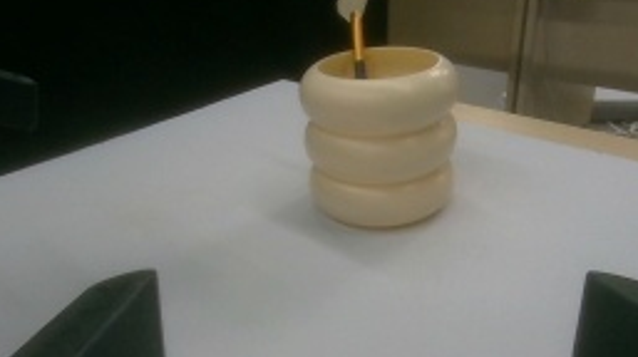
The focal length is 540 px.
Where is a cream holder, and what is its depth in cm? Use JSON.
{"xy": [381, 130], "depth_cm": 32.0}
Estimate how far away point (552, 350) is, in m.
0.257
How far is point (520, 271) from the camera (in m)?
0.312
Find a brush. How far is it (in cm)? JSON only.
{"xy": [351, 3], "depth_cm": 35.3}
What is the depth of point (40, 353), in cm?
7.2
